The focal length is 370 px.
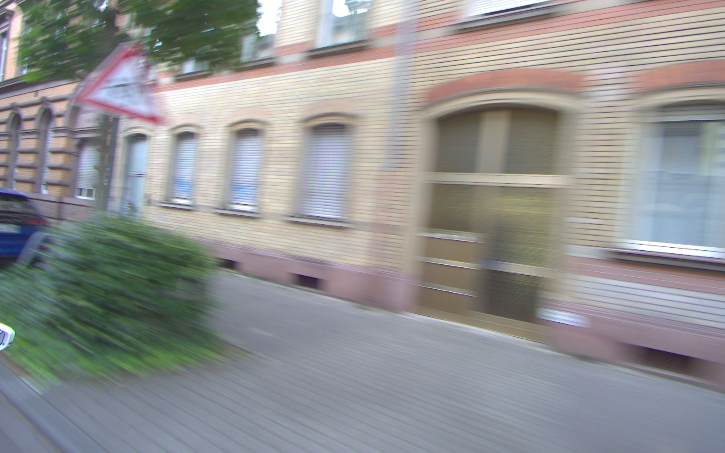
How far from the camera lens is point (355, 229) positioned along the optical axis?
7054mm

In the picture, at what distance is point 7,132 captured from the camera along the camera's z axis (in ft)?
54.6

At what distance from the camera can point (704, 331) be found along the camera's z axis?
442cm

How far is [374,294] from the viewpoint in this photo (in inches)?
259

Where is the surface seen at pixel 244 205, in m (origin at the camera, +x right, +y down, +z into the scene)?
(-2.88, -0.73, 8.97)

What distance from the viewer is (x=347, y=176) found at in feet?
23.6

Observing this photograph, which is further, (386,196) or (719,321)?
(386,196)

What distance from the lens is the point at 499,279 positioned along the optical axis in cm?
589

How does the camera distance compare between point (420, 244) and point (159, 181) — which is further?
point (159, 181)

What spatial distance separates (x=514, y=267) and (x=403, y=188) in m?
2.22

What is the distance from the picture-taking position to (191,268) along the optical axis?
3.70 meters

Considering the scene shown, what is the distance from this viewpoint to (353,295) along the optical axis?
22.6ft

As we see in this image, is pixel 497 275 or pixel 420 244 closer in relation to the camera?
pixel 497 275

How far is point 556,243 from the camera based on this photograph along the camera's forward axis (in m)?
5.44

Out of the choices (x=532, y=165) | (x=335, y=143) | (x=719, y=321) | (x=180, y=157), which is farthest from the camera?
(x=180, y=157)

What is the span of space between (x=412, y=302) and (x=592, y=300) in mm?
2737

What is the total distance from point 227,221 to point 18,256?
3.88 metres

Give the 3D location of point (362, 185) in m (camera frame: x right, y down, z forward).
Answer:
(-0.03, -0.92, 7.03)

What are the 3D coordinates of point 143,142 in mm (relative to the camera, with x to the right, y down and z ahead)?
(-6737, -2755, 11358)

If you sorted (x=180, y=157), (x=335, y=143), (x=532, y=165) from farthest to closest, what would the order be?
(x=180, y=157)
(x=335, y=143)
(x=532, y=165)

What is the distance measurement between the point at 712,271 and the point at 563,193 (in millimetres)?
1902

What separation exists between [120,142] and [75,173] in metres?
4.22

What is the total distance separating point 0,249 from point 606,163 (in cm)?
872
